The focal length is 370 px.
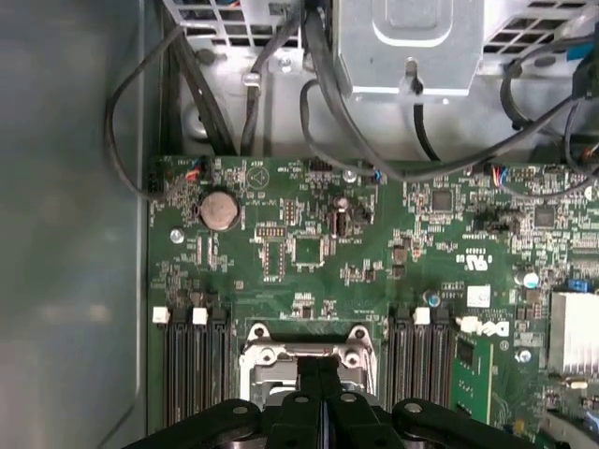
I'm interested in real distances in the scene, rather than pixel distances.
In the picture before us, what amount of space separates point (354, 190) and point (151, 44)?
0.444ft

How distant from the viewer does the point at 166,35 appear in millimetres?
199

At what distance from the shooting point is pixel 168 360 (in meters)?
0.205

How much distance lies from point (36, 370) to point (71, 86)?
0.335ft

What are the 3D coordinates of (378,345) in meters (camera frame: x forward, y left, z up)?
(0.207, -0.045, -0.065)

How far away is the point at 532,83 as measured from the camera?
21.8 cm

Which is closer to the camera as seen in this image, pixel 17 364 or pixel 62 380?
pixel 17 364

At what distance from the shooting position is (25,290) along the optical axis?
0.116 meters

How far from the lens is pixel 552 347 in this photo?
0.203 meters

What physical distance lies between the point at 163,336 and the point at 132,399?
35 millimetres

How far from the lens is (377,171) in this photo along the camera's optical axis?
7.42 inches

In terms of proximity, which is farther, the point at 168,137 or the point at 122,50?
the point at 168,137

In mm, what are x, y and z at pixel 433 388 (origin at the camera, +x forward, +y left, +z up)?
(205, -76, -89)

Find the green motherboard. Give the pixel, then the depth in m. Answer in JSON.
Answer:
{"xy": [299, 242], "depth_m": 0.206}

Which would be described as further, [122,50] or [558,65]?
[558,65]

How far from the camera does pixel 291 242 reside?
0.675 ft

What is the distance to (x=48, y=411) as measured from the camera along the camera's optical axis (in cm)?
12.8

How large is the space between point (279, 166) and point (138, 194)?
0.074 metres
